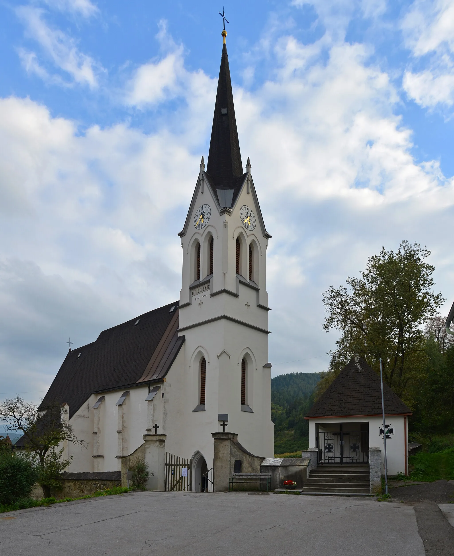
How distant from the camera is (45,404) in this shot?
117 ft

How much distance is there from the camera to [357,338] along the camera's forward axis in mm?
35469

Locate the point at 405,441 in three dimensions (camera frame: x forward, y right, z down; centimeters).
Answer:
(2070, 670, 614)

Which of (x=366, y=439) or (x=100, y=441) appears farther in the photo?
(x=100, y=441)

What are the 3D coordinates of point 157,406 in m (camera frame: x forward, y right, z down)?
(26.75, -3.40, 6.25)

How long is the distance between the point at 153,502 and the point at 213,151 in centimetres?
2282

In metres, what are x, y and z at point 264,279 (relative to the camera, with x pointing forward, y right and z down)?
(30.22, 2.05, 0.11)

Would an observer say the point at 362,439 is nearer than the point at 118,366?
Yes

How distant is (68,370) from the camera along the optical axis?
44875 millimetres

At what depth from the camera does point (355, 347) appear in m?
34.8

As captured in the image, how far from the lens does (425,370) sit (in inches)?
1437

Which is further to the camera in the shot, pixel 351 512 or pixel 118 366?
pixel 118 366

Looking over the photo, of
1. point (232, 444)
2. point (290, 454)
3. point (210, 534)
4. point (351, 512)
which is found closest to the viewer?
point (210, 534)

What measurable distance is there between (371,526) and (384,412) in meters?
7.17

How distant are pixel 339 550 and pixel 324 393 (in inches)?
547

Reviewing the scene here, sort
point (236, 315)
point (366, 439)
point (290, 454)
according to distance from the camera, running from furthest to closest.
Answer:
point (290, 454) > point (236, 315) > point (366, 439)

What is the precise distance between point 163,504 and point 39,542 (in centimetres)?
500

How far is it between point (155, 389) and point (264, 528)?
1760 cm

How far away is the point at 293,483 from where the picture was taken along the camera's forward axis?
57.5 ft

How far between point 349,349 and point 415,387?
201 inches

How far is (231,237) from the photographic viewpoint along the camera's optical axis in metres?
28.9

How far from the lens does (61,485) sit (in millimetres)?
25516

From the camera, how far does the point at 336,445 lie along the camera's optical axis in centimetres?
2216
